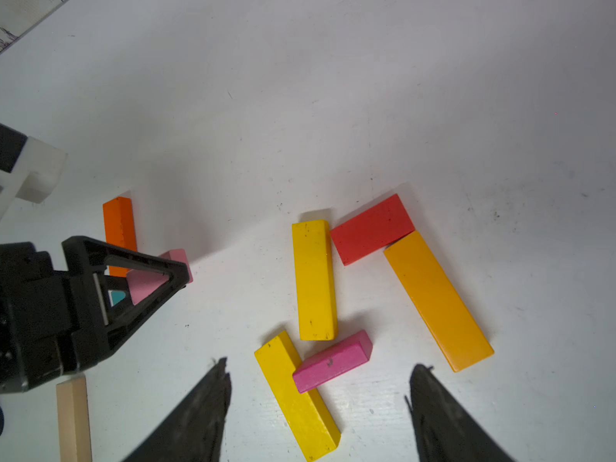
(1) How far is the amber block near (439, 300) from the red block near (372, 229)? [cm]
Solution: 6.6cm
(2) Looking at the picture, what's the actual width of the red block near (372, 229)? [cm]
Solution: 3.0cm
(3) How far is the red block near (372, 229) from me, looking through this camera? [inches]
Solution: 7.9in
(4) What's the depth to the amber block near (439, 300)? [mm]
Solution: 184mm
